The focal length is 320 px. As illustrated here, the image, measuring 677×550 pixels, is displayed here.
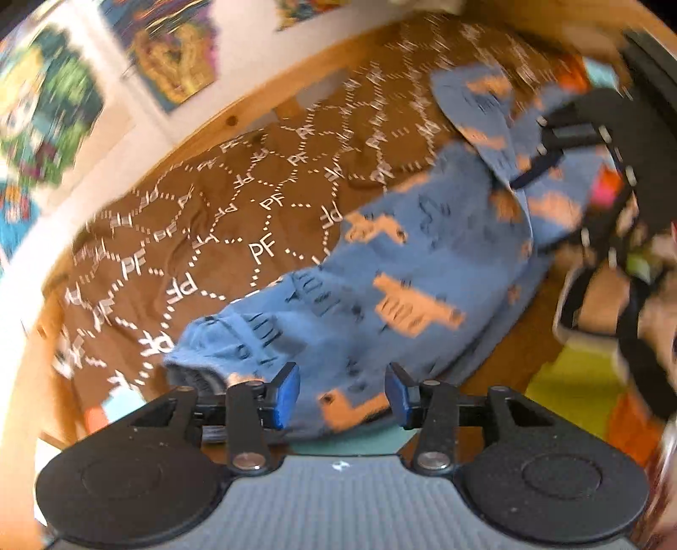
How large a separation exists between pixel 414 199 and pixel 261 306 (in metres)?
0.204

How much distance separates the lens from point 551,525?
33 millimetres

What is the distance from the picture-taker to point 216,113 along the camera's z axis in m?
0.475

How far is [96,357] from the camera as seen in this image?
7.76 inches

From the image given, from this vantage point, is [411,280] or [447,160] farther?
[447,160]

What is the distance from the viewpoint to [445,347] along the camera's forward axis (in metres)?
0.239

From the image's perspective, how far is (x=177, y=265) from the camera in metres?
0.294

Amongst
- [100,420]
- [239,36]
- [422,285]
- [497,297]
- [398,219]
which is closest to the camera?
[100,420]

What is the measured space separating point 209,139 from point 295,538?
0.588m

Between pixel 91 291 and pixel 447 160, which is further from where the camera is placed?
pixel 447 160

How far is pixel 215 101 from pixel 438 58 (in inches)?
17.55

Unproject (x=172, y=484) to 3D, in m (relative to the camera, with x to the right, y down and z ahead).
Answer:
(-0.034, 0.038, 0.047)

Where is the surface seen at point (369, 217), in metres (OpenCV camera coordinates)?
(0.031, -0.087, 0.350)

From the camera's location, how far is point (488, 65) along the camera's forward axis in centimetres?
39.2

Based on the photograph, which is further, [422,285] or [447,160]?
[447,160]

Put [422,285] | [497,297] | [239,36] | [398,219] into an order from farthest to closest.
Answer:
[239,36] > [398,219] > [422,285] > [497,297]

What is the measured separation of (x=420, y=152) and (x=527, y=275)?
226 millimetres

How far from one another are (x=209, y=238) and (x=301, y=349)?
186 mm

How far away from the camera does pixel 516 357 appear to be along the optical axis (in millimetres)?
212

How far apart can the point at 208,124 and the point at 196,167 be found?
0.121 meters

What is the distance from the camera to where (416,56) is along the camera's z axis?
1.571ft

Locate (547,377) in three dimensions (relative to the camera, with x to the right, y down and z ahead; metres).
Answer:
(0.136, 0.055, 0.170)

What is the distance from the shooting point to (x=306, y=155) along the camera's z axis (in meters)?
0.476
